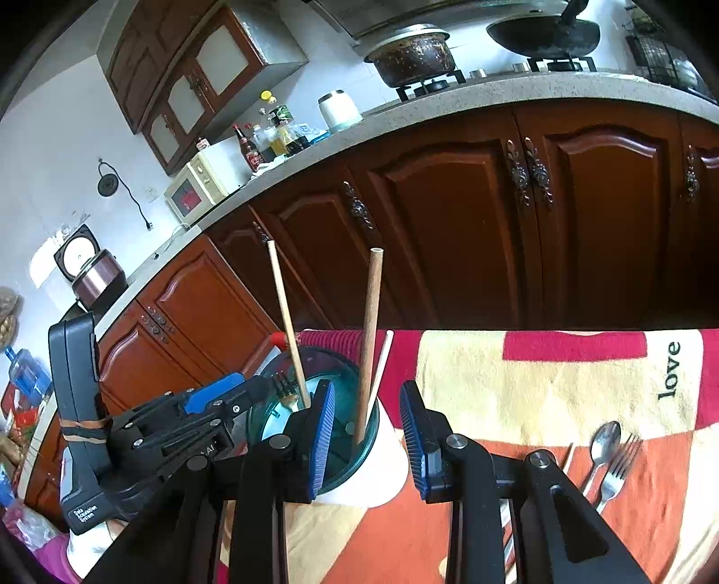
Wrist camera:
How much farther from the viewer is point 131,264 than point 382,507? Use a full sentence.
The depth offset of point 131,264 relative to point 382,507 is 35.3 inches.
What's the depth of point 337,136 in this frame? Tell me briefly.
The camera depth at point 337,136 is 20.4 inches.
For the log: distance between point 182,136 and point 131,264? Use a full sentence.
The vector from point 182,136 to point 131,264 has a length of 29.6 inches.
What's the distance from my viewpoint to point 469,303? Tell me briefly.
Point 469,303 is at a depth of 29.7 inches.
